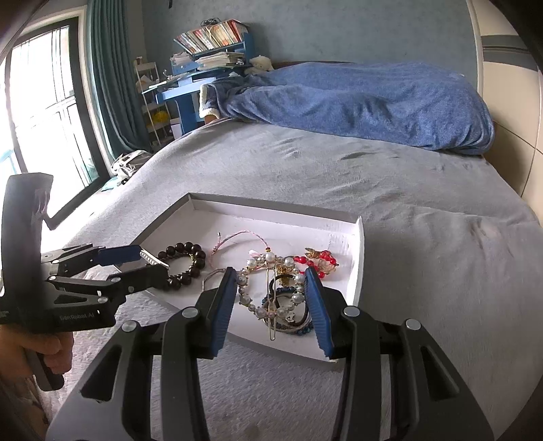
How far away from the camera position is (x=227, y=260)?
0.268 meters

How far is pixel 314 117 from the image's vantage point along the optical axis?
2.524 ft

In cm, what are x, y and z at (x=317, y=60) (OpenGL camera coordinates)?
(36.7, 120.8, -118.5)

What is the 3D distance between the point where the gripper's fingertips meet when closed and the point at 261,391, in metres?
0.111

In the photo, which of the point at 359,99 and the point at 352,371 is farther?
the point at 359,99

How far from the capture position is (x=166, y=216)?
1.038 feet

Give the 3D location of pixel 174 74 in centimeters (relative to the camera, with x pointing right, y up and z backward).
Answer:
(-84.2, 133.5, -138.8)

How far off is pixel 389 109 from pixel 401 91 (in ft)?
0.411

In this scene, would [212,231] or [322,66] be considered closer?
[212,231]

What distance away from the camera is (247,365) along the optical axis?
159 mm

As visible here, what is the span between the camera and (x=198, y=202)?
356 millimetres

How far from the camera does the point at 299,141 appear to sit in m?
0.651

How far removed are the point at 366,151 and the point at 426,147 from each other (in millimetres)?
307

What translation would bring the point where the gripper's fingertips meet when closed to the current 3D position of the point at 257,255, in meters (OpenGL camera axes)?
(-0.015, -0.005, -0.130)

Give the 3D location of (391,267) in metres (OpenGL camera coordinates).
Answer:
(0.155, -0.057, -0.227)

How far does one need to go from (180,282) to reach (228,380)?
0.437 ft

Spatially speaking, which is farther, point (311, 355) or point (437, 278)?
point (437, 278)

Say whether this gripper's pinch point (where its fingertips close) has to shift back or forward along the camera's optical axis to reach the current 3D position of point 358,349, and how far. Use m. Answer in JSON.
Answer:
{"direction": "back", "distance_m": 0.075}

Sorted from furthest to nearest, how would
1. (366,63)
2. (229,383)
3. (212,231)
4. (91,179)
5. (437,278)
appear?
1. (91,179)
2. (366,63)
3. (212,231)
4. (437,278)
5. (229,383)

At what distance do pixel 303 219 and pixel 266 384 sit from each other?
214 mm

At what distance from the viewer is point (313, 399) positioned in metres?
0.127

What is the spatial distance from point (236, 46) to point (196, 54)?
35.9cm

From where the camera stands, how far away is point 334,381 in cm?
13.7

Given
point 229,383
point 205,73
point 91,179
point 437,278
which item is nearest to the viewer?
point 229,383

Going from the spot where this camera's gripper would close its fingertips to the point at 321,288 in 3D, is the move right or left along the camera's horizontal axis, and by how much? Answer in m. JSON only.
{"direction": "right", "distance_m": 0.024}

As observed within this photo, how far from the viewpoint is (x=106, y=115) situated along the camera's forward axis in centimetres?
123.0

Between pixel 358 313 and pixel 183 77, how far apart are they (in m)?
1.672
